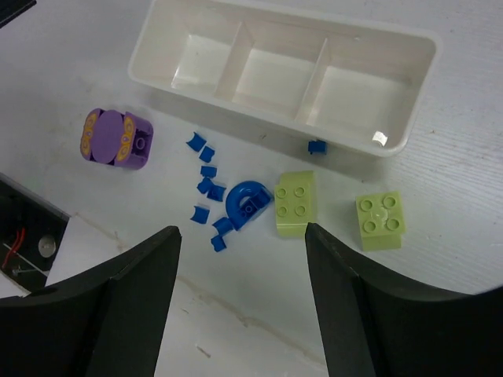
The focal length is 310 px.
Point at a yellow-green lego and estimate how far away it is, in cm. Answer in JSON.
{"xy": [381, 221], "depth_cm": 22.7}
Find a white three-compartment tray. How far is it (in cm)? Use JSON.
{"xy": [332, 78], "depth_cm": 30.2}
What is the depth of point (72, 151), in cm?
41.0
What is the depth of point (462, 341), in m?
0.04
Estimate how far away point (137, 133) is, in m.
0.36
